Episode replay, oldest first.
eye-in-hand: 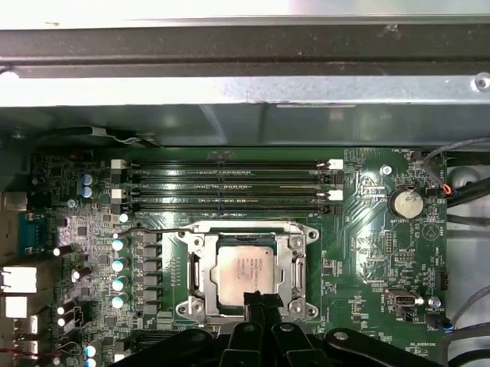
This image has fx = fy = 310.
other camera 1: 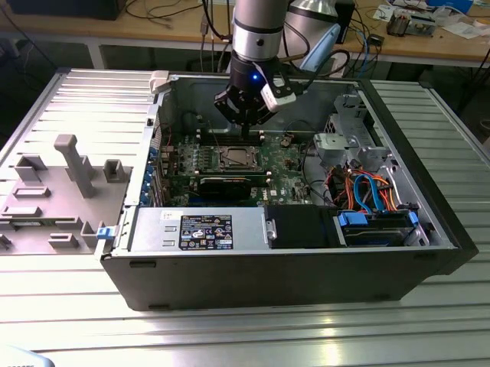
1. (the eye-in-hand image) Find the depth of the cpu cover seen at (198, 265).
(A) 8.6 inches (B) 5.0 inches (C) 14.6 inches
A
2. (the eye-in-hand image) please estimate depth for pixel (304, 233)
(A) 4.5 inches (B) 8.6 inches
B
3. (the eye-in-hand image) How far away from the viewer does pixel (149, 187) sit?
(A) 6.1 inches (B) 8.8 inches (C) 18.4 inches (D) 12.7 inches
B
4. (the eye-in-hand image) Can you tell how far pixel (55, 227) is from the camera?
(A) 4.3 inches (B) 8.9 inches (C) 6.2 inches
B
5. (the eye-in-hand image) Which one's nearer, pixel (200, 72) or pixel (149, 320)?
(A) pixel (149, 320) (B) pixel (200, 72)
B
